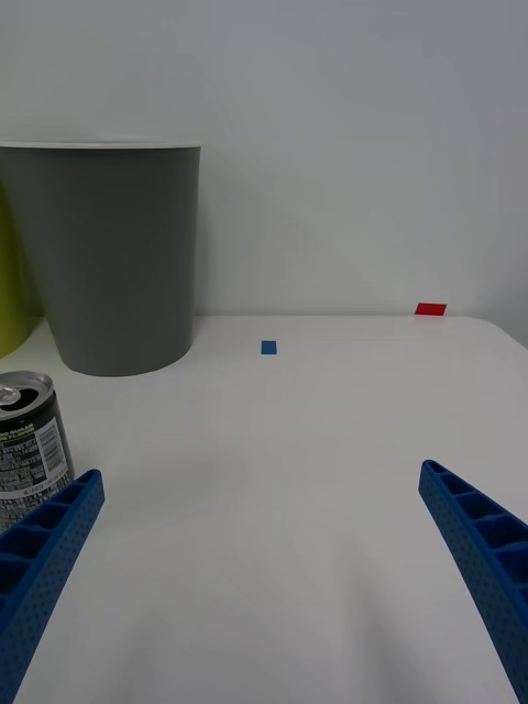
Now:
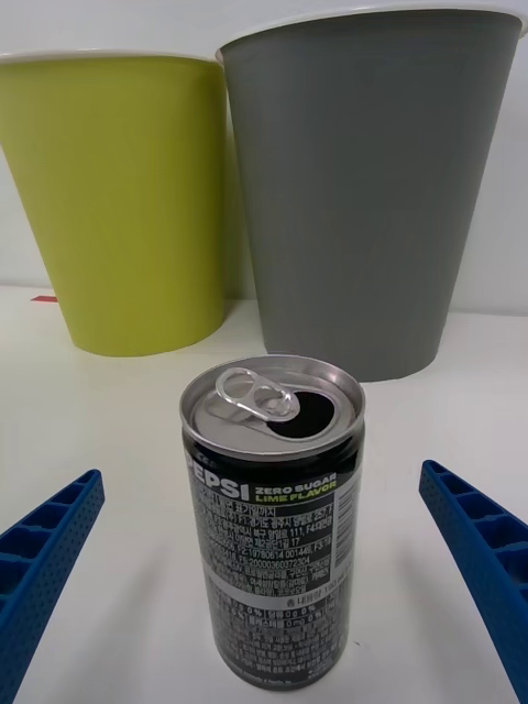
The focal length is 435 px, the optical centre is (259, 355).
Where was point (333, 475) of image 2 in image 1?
[31, 424]
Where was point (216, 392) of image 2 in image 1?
out of view
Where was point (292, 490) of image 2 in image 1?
[8, 433]
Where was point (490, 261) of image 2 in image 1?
[233, 278]
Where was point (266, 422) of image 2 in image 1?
[1, 406]
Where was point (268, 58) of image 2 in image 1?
[21, 164]
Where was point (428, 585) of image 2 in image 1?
[135, 488]
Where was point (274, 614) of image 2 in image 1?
[18, 500]
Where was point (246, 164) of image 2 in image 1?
[20, 226]
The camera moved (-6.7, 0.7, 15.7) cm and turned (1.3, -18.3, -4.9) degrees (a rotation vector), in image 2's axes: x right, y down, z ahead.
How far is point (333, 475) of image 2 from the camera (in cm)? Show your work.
In image 1: (31, 424)
Lens distortion: small
With the camera's turn undone = (31, 424) rotated by (-1.3, 18.3, 4.9) degrees = (182, 414)
Disparity in x = 182 - 333 = -151 px
Pixels from centre = 182 - 259 = -77 px
Depth = (focal length * move right - pixels from centre * move ahead) / disparity = (435 * (-6.7) - (-77) * 15.7) / (-151) = (-2914.5 - (-1208.9)) / (-151) = -1705.6 / (-151) = 11.3 cm
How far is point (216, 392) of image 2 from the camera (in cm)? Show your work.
In image 1: out of view, so can't triangulate
Depth ≈ 12.8 cm
